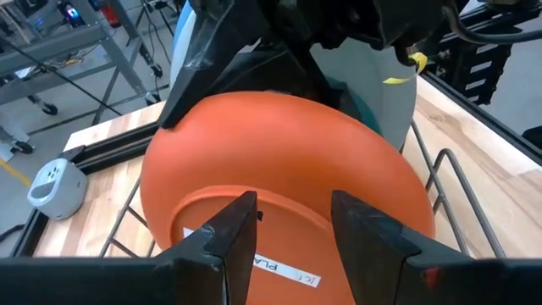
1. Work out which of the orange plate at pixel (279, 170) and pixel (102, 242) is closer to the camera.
the orange plate at pixel (279, 170)
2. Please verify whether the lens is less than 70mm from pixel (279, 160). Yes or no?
no
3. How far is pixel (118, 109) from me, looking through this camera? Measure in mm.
2402mm
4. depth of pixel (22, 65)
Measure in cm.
181.3cm
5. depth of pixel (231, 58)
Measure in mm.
146mm
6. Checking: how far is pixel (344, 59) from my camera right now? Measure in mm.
174mm
